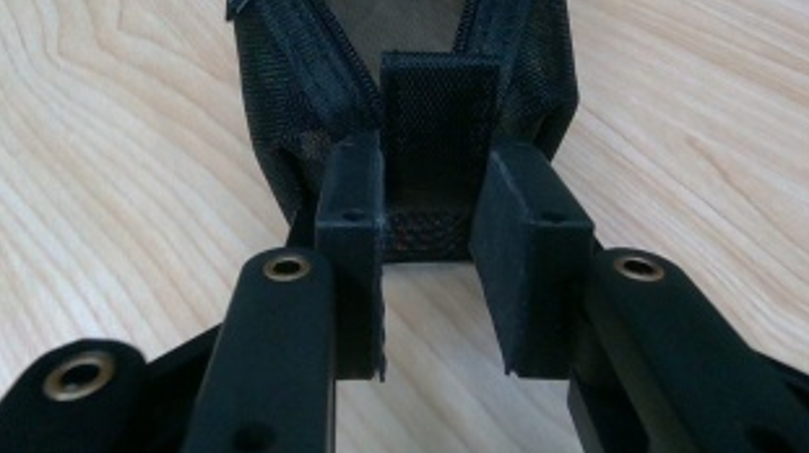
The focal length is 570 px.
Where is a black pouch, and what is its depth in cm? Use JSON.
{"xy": [399, 3], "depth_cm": 22.5}
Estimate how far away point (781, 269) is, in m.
0.150
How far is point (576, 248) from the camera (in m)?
0.074
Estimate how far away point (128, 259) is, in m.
0.164
